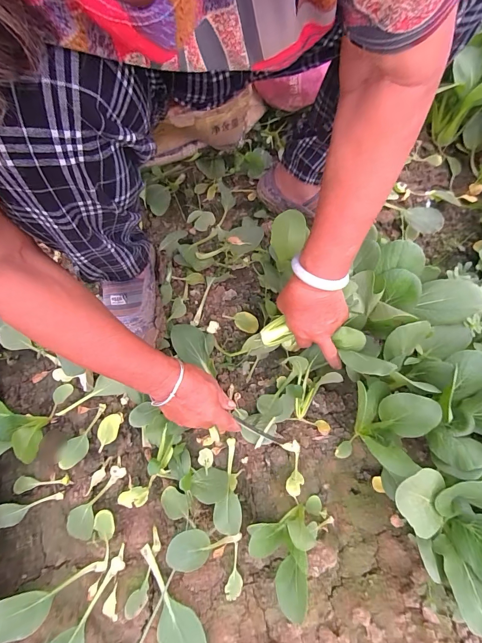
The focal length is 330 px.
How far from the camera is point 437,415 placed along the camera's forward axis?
1.302 ft

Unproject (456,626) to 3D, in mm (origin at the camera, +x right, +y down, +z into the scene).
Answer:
(286, 405, 434)

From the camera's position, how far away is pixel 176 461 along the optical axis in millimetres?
499

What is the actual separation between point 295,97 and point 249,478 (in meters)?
0.72

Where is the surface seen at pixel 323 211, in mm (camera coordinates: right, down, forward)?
(91, -121, 360)

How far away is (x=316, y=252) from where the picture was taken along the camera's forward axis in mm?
372

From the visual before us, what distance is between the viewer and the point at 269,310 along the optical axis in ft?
1.64

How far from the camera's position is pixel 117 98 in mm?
234

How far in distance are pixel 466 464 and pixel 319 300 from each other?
0.26 metres

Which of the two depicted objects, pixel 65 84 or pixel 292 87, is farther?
pixel 292 87

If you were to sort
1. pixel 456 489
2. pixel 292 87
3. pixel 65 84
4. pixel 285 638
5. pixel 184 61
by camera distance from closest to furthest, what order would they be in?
1. pixel 65 84
2. pixel 184 61
3. pixel 456 489
4. pixel 285 638
5. pixel 292 87

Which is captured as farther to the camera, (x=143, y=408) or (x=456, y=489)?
(x=143, y=408)

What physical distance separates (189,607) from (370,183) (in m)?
0.57

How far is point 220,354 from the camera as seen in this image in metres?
0.55

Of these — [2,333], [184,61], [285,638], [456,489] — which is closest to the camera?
[184,61]

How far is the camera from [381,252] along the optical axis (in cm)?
48.5

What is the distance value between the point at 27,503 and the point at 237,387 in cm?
34.2

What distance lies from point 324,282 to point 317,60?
302 millimetres

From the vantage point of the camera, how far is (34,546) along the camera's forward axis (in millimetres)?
459

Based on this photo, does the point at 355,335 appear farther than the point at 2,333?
No

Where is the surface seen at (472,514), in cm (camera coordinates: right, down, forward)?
(30.3, 25.3, 42.8)

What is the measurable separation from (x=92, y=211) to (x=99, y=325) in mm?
124

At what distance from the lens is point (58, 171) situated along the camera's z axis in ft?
0.75
